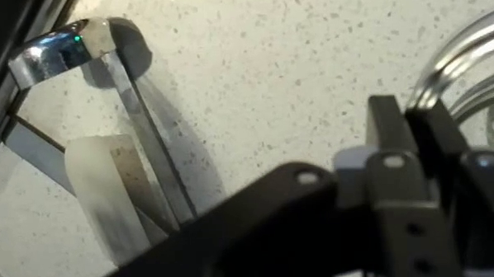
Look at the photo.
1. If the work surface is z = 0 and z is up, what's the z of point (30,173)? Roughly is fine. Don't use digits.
zero centimetres
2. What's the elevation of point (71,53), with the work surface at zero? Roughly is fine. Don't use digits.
four centimetres
